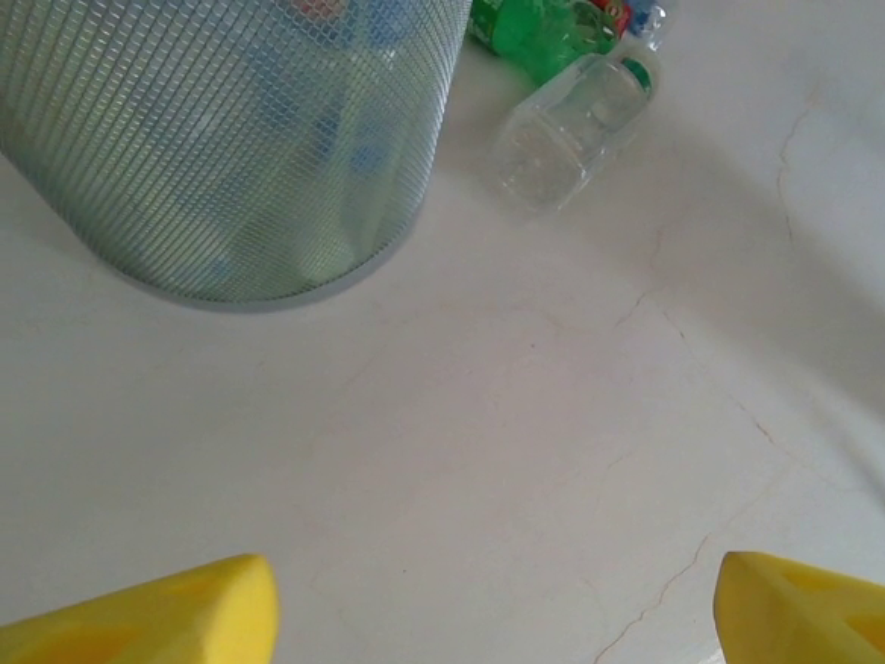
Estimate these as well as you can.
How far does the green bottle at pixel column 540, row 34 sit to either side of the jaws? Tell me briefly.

Should be 3.2 centimetres to the right.

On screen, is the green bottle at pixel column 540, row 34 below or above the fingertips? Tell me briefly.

In the camera image, the green bottle at pixel column 540, row 34 is above the fingertips.

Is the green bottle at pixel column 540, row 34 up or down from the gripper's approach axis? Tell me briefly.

Move the gripper up.

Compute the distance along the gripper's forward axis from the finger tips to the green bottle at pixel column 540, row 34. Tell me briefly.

The green bottle at pixel column 540, row 34: 38.7 centimetres.

